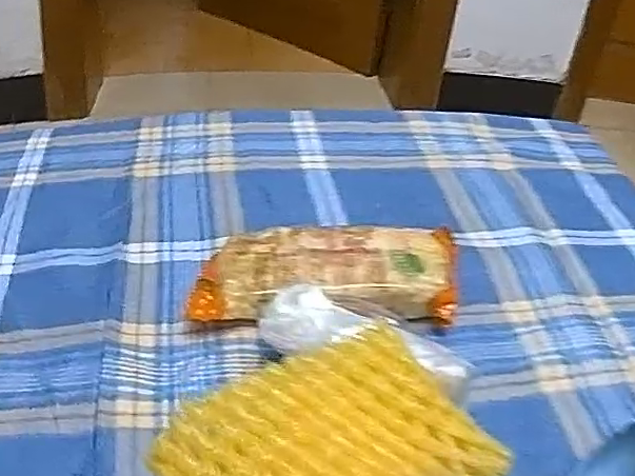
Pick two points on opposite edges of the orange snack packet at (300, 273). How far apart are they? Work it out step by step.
True span: about 9.8 cm
Opposite edges: (199, 273), (455, 275)
Span in the image = sqrt((455 - 199)^2 + (275 - 273)^2) = 256 px
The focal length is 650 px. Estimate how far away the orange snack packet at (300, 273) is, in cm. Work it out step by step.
Distance from the camera = focal length * true span / span in the image = 650 * 9.8 / 256 = 24.9 cm
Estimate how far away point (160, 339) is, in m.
0.225
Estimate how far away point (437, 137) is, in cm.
36.0
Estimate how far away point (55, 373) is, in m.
0.205
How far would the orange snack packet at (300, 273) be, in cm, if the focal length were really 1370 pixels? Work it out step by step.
Distance from the camera = focal length * true span / span in the image = 1370 * 9.8 / 256 = 52.4 cm
